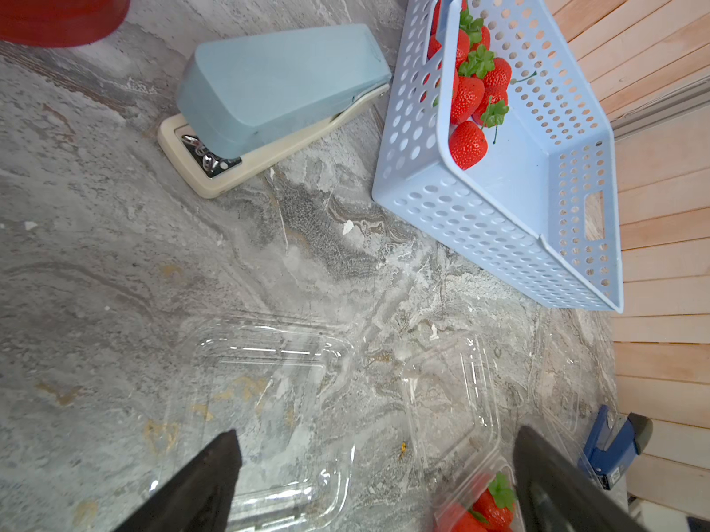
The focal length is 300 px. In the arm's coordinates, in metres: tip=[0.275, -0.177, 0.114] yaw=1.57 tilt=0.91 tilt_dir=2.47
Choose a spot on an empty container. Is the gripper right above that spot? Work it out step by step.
Empty container: at (270, 350)
Going straight down, the gripper lands at: (267, 394)
Offset right in the image ≈ 0.000 m
Offset up in the image ≈ 0.023 m
Image right, in the arm's axes = (cos(yaw), sin(yaw)) = (cos(1.57), sin(1.57)) = (0.001, 1.000)
Image up, in the arm's axes = (-sin(yaw), cos(yaw)) = (-1.000, 0.001)
Move = offset right × image right + offset up × image up = 0.000 × (0.001, 1.000) + 0.023 × (-1.000, 0.001) = (-0.023, 0.000) m
New position = tip + move = (0.275, -0.177) + (-0.023, 0.000) = (0.252, -0.177) m
Distance to move = √((-0.023)² + 0.000²) = 0.023 m
Lined up (within 0.02 m)? 0.023 ≥ 0.02, so no
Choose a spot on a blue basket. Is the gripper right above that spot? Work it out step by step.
Blue basket: at (487, 221)
Going straight down, the gripper lands at: (267, 394)
Offset right in the image ≈ 0.134 m
Offset up in the image ≈ 0.110 m
Image right, in the arm's axes = (cos(yaw), sin(yaw)) = (cos(1.57), sin(1.57)) = (0.001, 1.000)
Image up, in the arm's axes = (-sin(yaw), cos(yaw)) = (-1.000, 0.001)
Move = offset right × image right + offset up × image up = 0.134 × (0.001, 1.000) + 0.110 × (-1.000, 0.001) = (-0.110, 0.134) m
New position = tip + move = (0.275, -0.177) + (-0.110, 0.134) = (0.165, -0.043) m
Distance to move = √((-0.110)² + 0.134²) = 0.173 m
Lined up (within 0.02 m)? 0.173 ≥ 0.02, so no
